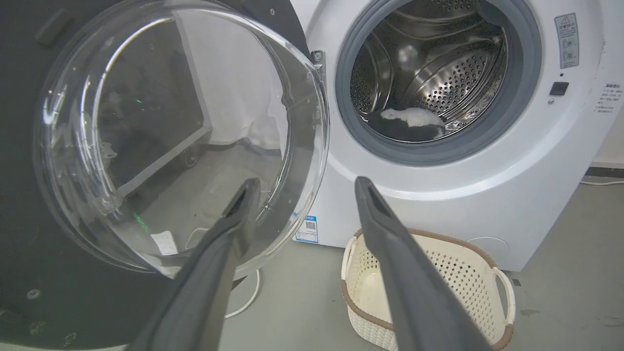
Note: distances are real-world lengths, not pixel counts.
- distance the point at (326, 42) to the point at (337, 154): 23.2 centimetres.
- viewer distance to the point at (324, 29): 41.9 centimetres.
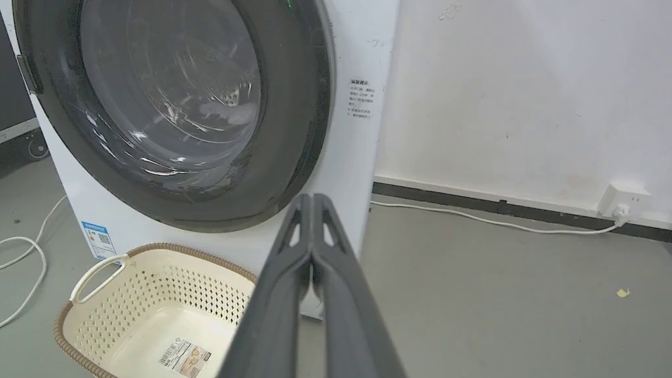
- distance the point at (34, 243) to the point at (420, 144): 110.9 centimetres.
- viewer distance to the point at (171, 61): 45.6 centimetres.
